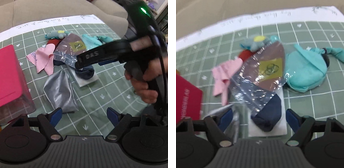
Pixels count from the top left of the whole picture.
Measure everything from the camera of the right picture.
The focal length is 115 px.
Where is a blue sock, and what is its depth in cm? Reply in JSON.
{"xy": [269, 115], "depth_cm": 18.8}
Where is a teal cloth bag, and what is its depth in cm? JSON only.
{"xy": [305, 70], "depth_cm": 21.0}
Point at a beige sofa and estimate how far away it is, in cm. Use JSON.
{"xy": [261, 0], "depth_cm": 43.9}
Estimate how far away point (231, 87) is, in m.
0.22
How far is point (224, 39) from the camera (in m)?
0.35
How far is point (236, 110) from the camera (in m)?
0.24
